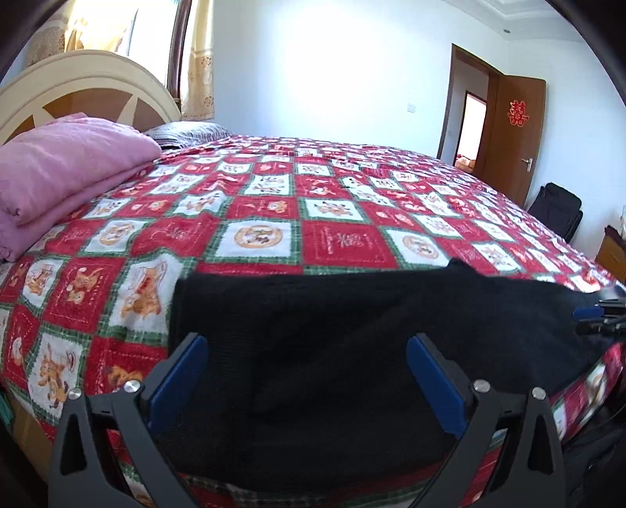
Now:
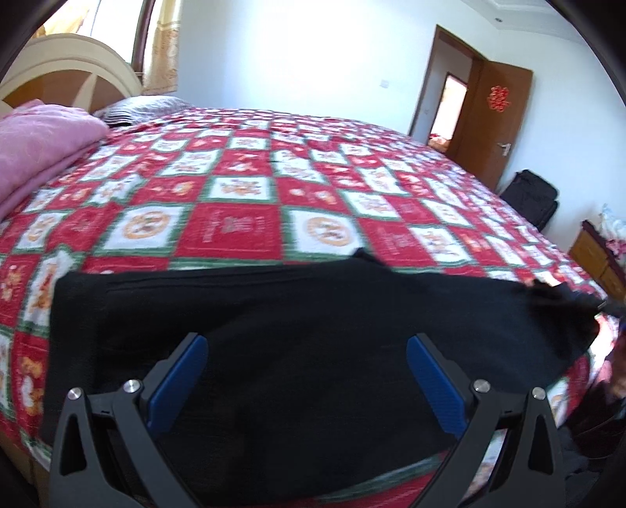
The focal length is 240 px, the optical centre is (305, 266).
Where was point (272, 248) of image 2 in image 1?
[387, 259]
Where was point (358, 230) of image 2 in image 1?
[438, 246]
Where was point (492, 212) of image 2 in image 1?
[527, 228]
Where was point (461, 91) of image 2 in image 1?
[480, 109]
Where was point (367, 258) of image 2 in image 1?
[463, 265]
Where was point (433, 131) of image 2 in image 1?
[459, 152]
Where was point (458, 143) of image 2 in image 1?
[483, 162]
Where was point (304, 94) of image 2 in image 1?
[336, 122]
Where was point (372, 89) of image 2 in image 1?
[399, 114]
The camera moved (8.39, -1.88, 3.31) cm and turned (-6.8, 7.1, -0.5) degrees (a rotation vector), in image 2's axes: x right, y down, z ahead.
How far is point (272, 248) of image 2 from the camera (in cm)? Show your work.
Same point in image 1: (387, 259)
Lens distortion: small
With the camera's turn undone = (387, 259) rotated by (6.8, -7.1, 0.5) degrees = (356, 232)
Shift in x = 356 − 272 = 84 px
Pixels from centre = 356 − 305 = 51 px
Depth = (focal length × move right − pixels from centre × move ahead) / shift = (240 × 8.39 − 51 × 3.31) / 84 = (2013.6 − 168.81) / 84 = 1844.79 / 84 = 22.0 cm
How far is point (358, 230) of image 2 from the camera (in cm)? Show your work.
Same point in image 1: (438, 246)
Lens distortion: too large to triangulate
Depth ≈ 27.2 cm
